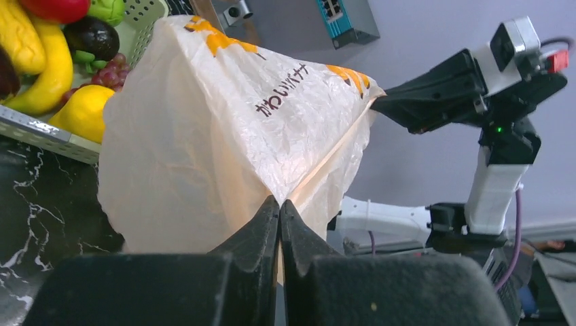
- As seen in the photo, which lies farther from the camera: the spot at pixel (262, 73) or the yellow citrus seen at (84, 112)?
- The yellow citrus seen at (84, 112)
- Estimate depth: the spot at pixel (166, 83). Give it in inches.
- 6.7 inches
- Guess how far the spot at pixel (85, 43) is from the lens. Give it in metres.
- 0.387 metres
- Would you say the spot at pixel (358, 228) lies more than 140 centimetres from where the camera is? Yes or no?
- No
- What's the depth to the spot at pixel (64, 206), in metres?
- 0.363 metres
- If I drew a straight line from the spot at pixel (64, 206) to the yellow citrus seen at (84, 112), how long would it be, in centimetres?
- 13.1 centimetres
